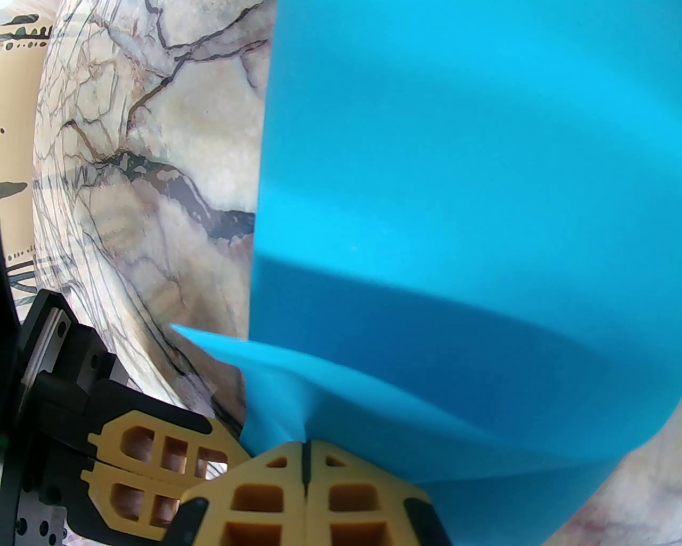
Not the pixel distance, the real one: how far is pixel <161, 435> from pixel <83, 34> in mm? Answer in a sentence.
A straight line from pixel <161, 435> to pixel <83, 34> would be 275 mm long.
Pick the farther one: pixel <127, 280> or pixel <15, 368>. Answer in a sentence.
Of pixel <127, 280> and pixel <15, 368>, the more remote from the camera is pixel <127, 280>.
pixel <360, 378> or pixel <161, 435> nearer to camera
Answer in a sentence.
In the comparison between pixel <360, 378> and pixel <161, 435>, the closer to the camera is pixel <360, 378>.
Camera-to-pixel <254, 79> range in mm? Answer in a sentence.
From the look of it, pixel <254, 79> is 80 mm from the camera.
